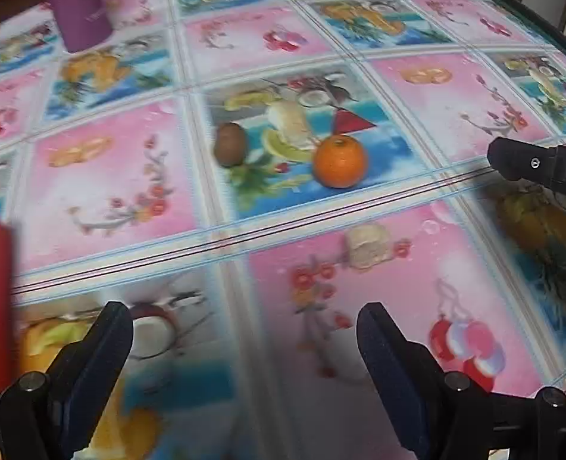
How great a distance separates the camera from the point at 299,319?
171 mm

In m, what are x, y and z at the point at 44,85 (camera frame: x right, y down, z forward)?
(-0.243, -0.148, 0.299)

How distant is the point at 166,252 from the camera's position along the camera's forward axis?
19.2 cm

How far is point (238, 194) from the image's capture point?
214 millimetres

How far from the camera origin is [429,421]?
0.219 ft

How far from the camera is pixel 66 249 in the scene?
19.3 centimetres

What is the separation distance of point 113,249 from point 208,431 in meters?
0.11

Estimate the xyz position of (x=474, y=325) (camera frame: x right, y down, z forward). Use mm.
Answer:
(98, 49, 165)

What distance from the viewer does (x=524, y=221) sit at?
19.9 cm

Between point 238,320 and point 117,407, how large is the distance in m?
0.07

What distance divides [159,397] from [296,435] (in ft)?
0.21

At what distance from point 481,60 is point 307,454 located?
0.37m

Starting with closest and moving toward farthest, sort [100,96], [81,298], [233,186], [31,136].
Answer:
[81,298], [233,186], [31,136], [100,96]

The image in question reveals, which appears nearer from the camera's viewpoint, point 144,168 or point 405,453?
point 405,453

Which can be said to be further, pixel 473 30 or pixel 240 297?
pixel 473 30

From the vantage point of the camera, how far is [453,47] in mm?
319

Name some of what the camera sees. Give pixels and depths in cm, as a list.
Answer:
- brown kiwi-like fruit (230, 144): 21.3 cm
- round orange mandarin (340, 162): 19.8 cm

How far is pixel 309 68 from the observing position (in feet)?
0.94
